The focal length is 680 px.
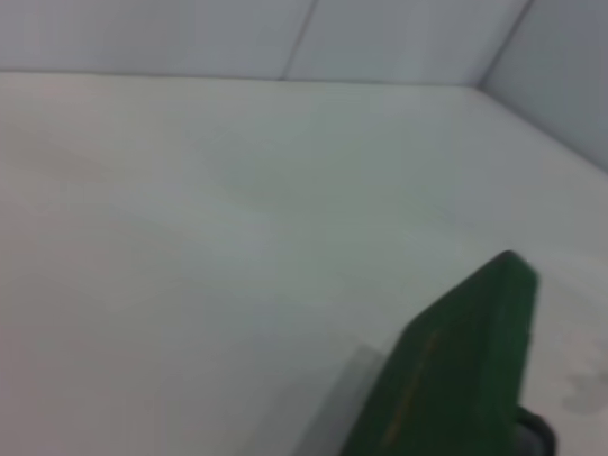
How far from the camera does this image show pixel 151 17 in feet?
1.388

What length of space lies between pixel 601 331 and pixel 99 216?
0.323 meters

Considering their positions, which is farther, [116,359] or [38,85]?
[38,85]

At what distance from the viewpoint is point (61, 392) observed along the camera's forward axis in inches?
9.01

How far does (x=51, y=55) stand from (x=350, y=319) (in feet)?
0.741

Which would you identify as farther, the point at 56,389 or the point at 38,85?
the point at 38,85

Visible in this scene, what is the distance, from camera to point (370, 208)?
1.470 feet

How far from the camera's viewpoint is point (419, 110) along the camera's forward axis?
67.5 cm

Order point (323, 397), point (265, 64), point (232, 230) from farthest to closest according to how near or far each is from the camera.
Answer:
point (265, 64)
point (232, 230)
point (323, 397)

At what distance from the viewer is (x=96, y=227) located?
1.015 ft

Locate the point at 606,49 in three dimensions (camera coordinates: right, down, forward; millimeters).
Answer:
(336, -198, 773)

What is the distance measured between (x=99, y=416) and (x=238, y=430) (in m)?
0.050

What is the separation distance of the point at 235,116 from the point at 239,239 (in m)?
0.147

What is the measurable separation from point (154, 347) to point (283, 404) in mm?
55

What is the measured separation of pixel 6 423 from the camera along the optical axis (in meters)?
0.211

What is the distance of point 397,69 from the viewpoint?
26.89 inches

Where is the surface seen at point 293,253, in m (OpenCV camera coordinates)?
(-0.005, 0.013, 0.362)

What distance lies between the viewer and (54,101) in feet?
1.262

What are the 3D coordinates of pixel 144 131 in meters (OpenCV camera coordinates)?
(-0.093, -0.056, 0.401)

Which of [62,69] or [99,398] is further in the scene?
[62,69]

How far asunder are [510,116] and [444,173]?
0.302 meters

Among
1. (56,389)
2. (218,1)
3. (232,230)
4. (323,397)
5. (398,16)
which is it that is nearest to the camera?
(56,389)

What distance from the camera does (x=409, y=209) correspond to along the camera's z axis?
473mm
